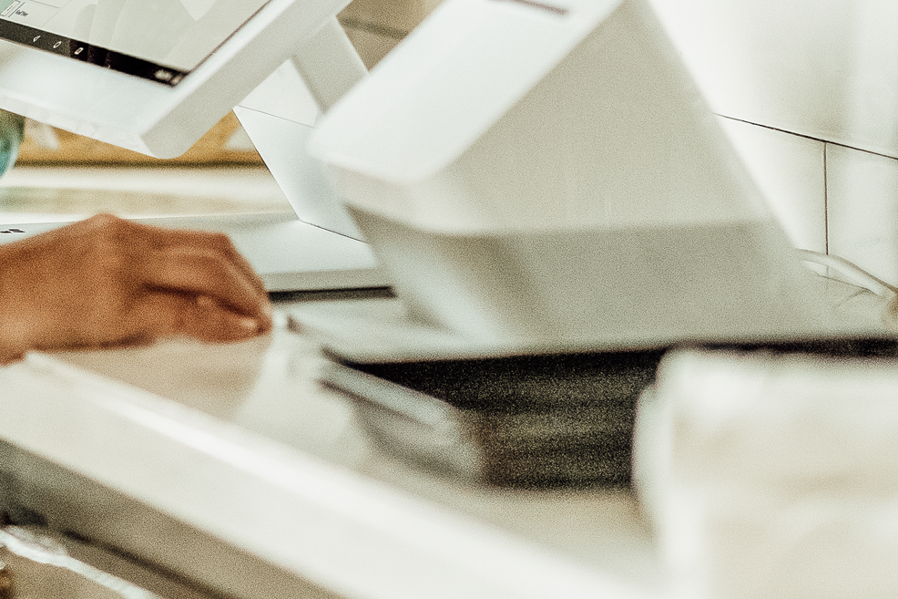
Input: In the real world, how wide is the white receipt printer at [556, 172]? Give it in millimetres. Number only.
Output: 144
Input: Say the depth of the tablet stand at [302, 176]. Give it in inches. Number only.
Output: 51.9
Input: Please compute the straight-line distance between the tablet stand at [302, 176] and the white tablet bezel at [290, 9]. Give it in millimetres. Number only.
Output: 102
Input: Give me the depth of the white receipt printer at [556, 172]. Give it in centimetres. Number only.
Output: 112.5
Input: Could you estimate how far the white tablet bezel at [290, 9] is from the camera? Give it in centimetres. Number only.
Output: 124.9
